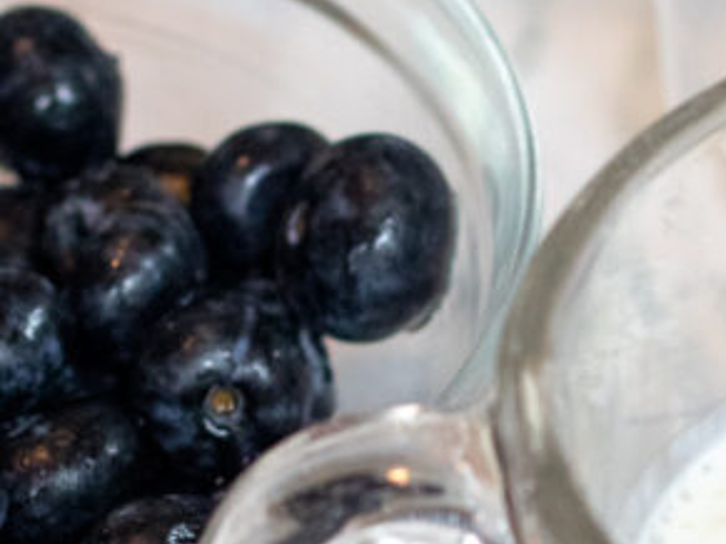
Camera distance of the blueberry located at (367,238)?
41.4 cm.
I'd like to know the width of the blueberry located at (367,238).
1.6 cm.
